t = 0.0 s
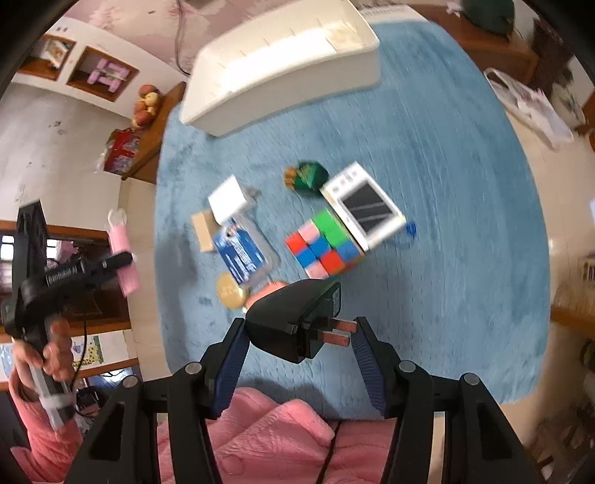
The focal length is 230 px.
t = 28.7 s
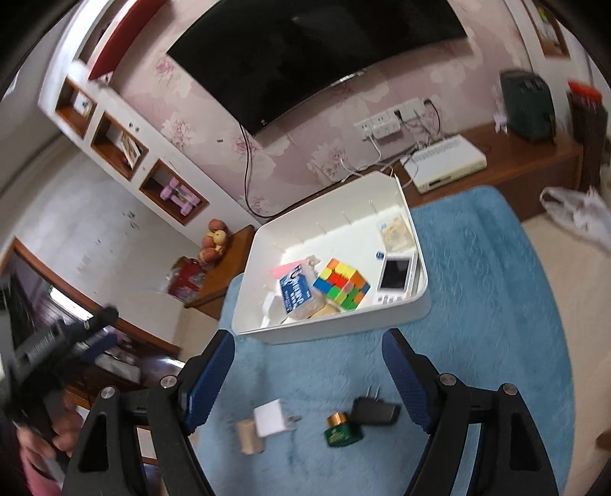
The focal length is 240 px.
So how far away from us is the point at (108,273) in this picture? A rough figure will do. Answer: Roughly 156 centimetres.
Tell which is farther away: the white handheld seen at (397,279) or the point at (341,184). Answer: The point at (341,184).
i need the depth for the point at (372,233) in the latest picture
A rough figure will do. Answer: Roughly 42 centimetres.
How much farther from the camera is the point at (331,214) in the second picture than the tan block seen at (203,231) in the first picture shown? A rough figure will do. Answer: 15 centimetres.
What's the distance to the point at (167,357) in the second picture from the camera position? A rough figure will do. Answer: Roughly 195 centimetres.
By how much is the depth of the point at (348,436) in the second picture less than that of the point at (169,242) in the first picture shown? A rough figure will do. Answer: 16 centimetres.
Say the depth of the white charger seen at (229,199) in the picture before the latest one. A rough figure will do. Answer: Roughly 29 centimetres.
